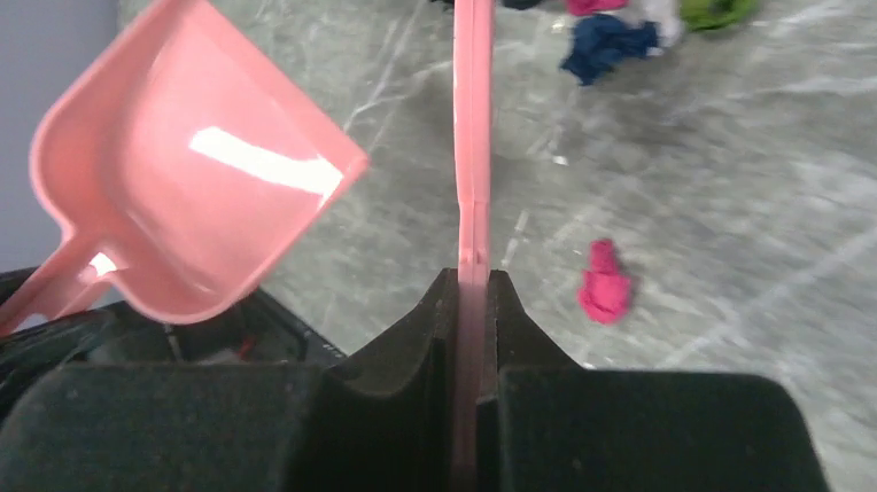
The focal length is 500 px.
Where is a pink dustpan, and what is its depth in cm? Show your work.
Location: (194, 161)
Opposite edges: (41, 316), (275, 68)
Size in pixels = √((275 − 41)² + (316 − 68)²) = 341 px
Actual size ≈ 16.8 cm
Distance from the camera = focal length × actual size ÷ size in pixels = 500 × 16.8 ÷ 341 = 24.6 cm
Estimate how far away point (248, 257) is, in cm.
25.0
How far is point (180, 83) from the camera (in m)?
0.260
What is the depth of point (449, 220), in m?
0.371
